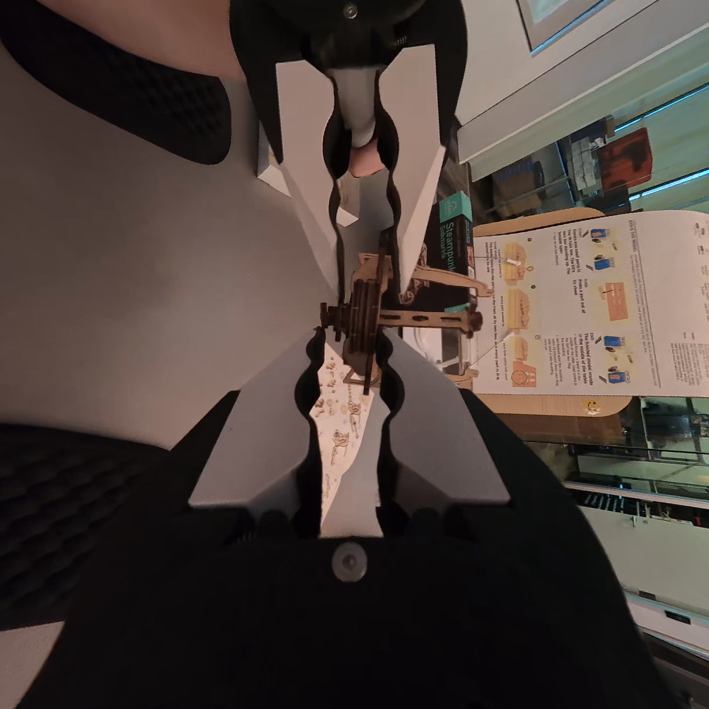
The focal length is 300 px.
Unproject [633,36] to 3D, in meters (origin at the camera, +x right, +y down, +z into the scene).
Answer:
(2.075, -2.366, 2.212)

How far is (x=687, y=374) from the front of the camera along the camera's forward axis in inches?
16.00

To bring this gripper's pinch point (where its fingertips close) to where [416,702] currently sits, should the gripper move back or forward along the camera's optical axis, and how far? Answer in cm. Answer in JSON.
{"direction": "back", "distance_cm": 11.6}

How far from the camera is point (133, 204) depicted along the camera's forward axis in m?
0.29

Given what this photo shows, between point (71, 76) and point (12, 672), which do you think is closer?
point (12, 672)

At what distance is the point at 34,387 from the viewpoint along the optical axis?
0.759 feet

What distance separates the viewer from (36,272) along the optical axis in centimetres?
23.9

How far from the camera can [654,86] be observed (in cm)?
239.2

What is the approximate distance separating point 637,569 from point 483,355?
4.25m

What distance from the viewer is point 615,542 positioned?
10.803 feet

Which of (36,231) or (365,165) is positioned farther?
(36,231)

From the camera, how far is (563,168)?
122.43 inches

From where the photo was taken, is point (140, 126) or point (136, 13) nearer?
point (136, 13)

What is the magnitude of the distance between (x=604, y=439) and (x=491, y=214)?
9.098 feet

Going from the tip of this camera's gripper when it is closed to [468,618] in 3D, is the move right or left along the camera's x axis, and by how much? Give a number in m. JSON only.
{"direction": "right", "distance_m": 0.018}

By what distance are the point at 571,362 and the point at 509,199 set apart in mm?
3760

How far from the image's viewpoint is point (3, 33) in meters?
0.23

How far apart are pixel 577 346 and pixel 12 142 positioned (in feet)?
2.20

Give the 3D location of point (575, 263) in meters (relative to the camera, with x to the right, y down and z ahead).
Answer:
(0.355, -0.146, 0.477)

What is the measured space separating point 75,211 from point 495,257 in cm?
56.0

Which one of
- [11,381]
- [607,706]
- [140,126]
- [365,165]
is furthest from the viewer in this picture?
[140,126]

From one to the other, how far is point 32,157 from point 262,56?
10.06 inches

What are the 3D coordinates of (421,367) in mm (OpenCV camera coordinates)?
(23, 5, 104)

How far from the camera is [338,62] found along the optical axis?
0.14 m

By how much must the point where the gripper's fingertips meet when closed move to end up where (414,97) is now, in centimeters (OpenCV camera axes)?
(2.7, -9.7, -2.6)

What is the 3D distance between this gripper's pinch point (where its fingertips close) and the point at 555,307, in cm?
46.3

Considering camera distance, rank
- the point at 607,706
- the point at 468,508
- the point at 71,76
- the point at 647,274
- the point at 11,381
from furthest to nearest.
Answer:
the point at 647,274, the point at 71,76, the point at 11,381, the point at 468,508, the point at 607,706
